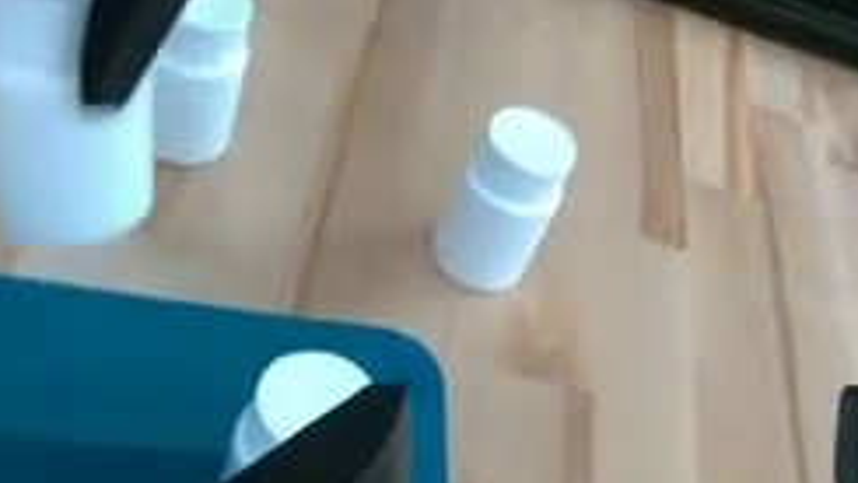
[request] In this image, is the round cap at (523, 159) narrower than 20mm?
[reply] no
